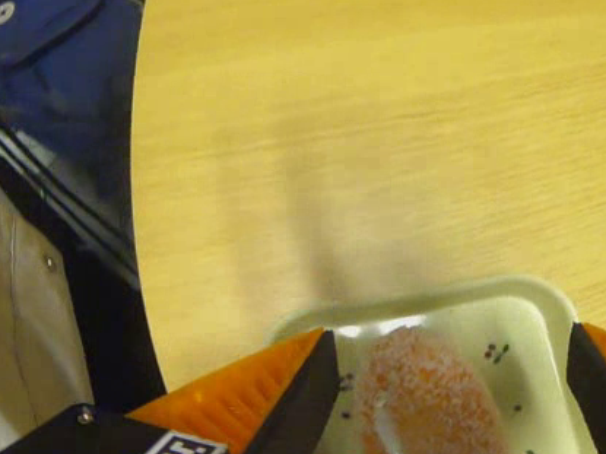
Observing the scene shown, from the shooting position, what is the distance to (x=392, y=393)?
0.209 m

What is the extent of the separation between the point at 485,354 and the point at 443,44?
0.207 m

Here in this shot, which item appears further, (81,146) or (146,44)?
(81,146)

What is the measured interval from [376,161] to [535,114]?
0.101 meters

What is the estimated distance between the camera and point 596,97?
23.6cm

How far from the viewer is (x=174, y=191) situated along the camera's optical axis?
0.832ft

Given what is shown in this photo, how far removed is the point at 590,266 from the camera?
0.213m

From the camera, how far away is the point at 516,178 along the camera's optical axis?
9.08 inches

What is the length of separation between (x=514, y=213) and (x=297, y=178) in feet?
0.384

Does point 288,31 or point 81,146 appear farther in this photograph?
point 81,146

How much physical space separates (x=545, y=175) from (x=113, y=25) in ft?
2.544

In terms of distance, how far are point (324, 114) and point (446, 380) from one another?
17.1 centimetres

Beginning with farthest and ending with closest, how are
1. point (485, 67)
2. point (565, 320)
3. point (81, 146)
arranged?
point (81, 146)
point (485, 67)
point (565, 320)

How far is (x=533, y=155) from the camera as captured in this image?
23.3cm

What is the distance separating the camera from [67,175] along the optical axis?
0.645m

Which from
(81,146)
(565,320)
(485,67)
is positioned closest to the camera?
(565,320)

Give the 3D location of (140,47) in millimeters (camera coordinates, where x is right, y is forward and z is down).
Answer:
(-118, 284, -127)

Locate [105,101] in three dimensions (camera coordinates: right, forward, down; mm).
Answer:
(-322, 670, -199)

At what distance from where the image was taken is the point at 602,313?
20.6 cm

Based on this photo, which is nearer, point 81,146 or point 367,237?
point 367,237

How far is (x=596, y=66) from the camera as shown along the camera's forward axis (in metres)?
0.242

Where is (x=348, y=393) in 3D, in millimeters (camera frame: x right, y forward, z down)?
(16, 216, 92)

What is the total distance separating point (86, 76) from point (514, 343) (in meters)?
0.745
